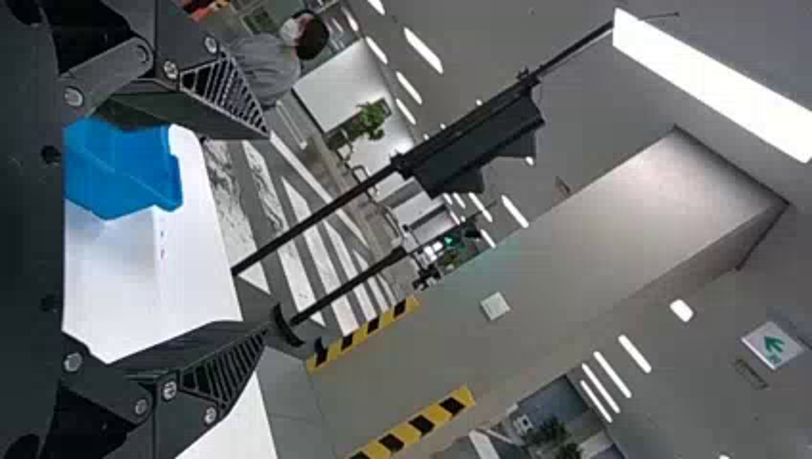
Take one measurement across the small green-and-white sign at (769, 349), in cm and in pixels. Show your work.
Actual size ≈ 22.3 cm
Endpoints: (760, 359), (784, 333)
Size in the image = sqrt((784 - 760)^2 + (359 - 333)^2) = 35 px
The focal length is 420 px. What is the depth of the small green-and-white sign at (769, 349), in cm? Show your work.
Depth = focal length * actual size / size in the image = 420 * 22.3 / 35 = 267.6 cm
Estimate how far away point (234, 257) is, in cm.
260.6
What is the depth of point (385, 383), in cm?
233.2
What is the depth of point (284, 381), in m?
2.226
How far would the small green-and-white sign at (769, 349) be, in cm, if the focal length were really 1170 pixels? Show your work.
Depth = focal length * actual size / size in the image = 1170 * 22.3 / 35 = 745.5 cm
